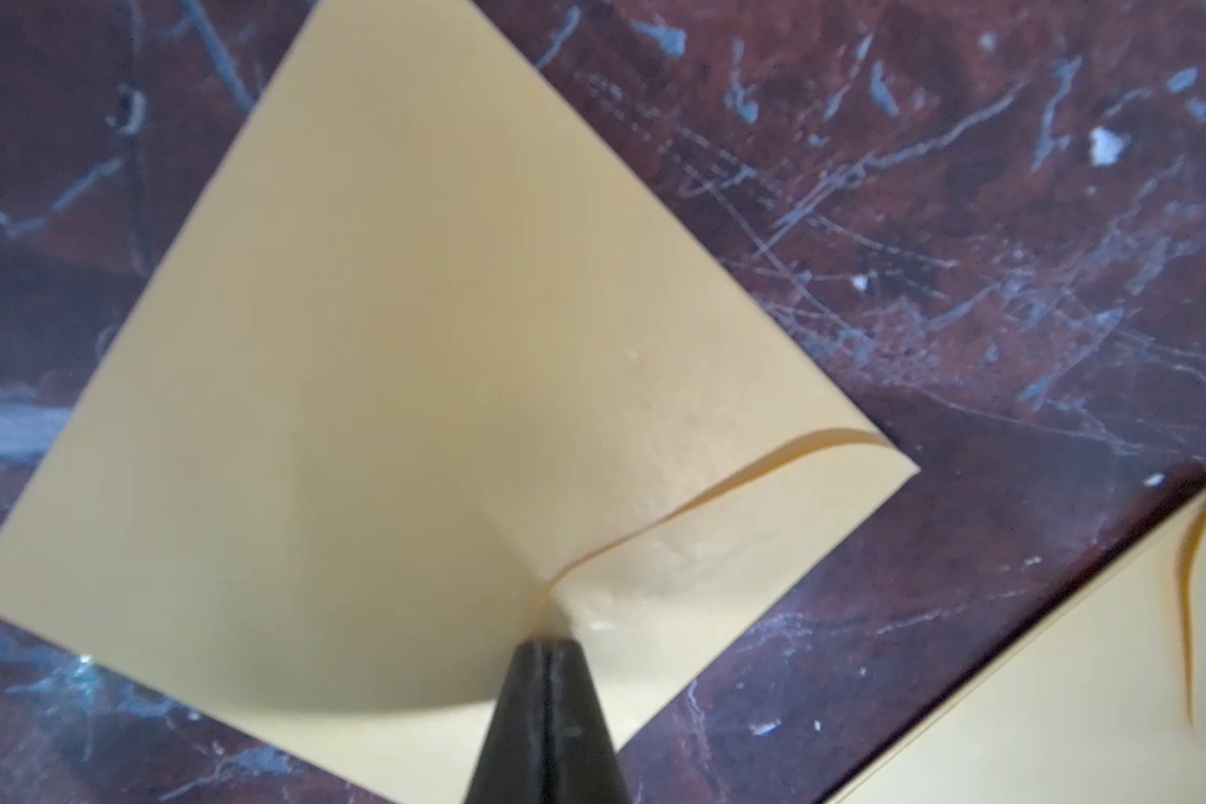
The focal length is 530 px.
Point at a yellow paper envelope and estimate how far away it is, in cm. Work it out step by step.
Position in the image: (439, 375)
Opposite edges: (133, 677), (647, 189)
Size in pixels = √((647 - 133)² + (677 - 189)²) = 709 px
True size ≈ 11.1 cm
Distance from the camera = focal length × true size / size in pixels = 530 × 11.1 / 709 = 8.3 cm
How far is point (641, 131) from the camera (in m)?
0.07
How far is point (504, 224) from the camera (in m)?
0.07
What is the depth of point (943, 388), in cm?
9.0
